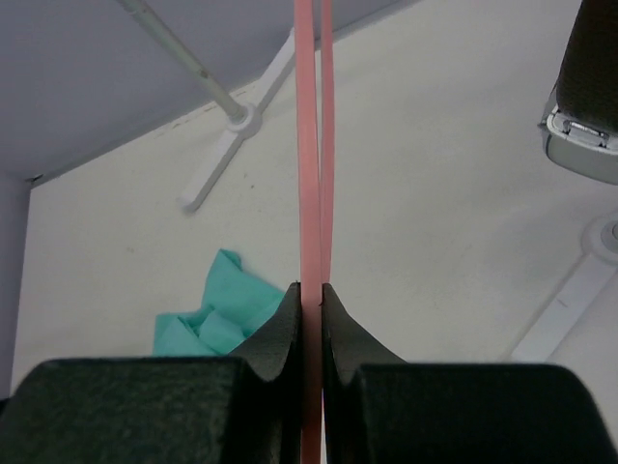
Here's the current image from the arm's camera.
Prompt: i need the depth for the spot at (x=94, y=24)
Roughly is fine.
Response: roughly 59 centimetres

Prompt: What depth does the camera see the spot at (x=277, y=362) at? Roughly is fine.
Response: roughly 8 centimetres

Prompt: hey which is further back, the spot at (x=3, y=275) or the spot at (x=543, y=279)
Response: the spot at (x=3, y=275)

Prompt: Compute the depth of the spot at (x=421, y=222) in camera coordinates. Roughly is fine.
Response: roughly 50 centimetres

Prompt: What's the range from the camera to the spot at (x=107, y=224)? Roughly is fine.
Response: roughly 73 centimetres

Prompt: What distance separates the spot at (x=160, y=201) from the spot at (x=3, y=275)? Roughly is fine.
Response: roughly 42 centimetres

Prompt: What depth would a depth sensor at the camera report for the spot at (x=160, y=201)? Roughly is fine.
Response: roughly 69 centimetres

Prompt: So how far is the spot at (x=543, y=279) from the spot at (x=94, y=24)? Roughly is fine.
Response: roughly 73 centimetres

